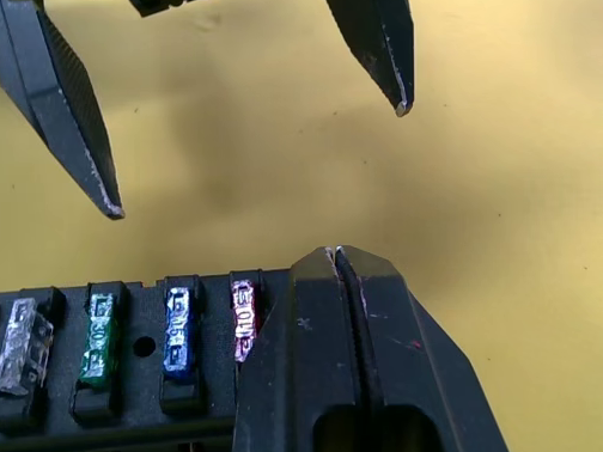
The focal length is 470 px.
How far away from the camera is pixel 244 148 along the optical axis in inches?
6.29

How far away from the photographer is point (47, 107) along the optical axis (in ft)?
0.34

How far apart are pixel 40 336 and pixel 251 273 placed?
4.6 cm

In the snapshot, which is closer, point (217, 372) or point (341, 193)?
point (217, 372)

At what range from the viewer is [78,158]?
103 mm

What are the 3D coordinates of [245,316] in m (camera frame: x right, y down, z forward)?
(-0.012, 0.019, 0.098)

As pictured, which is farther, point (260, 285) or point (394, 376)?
point (260, 285)

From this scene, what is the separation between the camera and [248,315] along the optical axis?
9.7cm

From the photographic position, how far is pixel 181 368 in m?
0.09

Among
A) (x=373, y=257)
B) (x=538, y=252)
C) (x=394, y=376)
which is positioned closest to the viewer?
(x=394, y=376)

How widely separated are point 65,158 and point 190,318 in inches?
1.80

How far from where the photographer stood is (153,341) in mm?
101

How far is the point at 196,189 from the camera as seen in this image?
0.15 m

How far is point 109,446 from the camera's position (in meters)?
0.09

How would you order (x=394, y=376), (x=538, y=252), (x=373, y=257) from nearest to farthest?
(x=394, y=376) → (x=373, y=257) → (x=538, y=252)

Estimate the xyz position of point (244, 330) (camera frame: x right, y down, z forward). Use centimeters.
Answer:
(-1.2, 2.1, 9.6)

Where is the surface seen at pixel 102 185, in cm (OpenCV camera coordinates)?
(-4.6, -0.9, 10.6)

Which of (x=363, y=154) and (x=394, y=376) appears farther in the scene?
(x=363, y=154)

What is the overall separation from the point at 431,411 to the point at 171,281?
6.5cm

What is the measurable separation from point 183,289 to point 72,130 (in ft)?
0.14

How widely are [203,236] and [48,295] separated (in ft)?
0.16

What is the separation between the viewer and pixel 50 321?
0.10m
